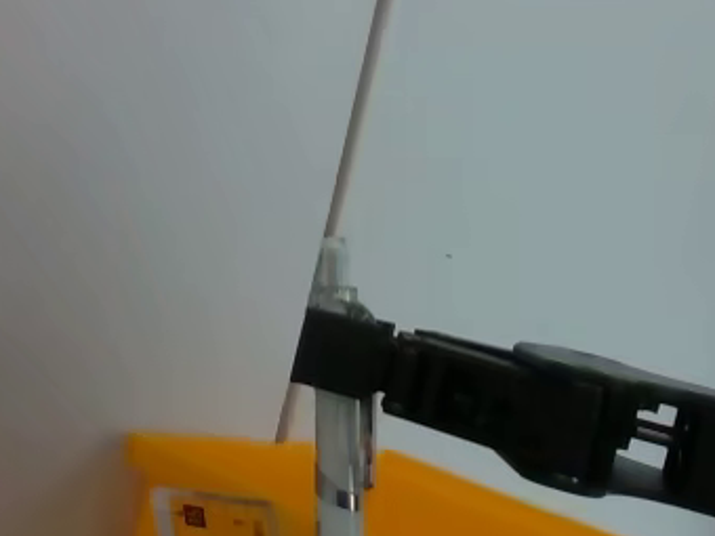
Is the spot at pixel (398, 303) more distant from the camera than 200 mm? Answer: Yes
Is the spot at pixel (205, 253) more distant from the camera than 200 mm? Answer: Yes
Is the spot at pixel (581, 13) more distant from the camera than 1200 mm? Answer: No
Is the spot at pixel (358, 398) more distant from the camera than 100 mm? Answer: Yes
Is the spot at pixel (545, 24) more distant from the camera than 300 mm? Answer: Yes
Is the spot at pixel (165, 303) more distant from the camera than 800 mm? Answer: No
